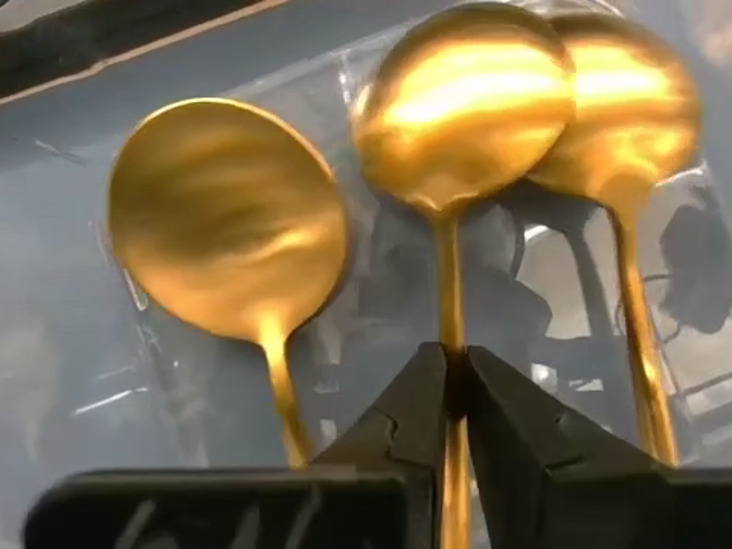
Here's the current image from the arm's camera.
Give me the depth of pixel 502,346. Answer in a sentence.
Pixel 502,346 lies at roughly 114 mm from the camera.
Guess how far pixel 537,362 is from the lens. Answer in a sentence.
From the look of it, pixel 537,362 is 114 mm from the camera.
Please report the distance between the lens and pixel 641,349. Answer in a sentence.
The z-distance from the camera to pixel 641,349 is 103 mm.
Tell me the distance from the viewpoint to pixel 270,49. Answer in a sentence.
In camera coordinates, pixel 270,49 has a depth of 119 mm.
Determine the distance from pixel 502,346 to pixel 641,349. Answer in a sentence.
The vector from pixel 502,346 to pixel 641,349 has a length of 30 mm.
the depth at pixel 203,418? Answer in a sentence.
The image puts pixel 203,418 at a depth of 119 mm.
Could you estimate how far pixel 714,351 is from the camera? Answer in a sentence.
Along the camera's viewing axis, pixel 714,351 is 111 mm out.
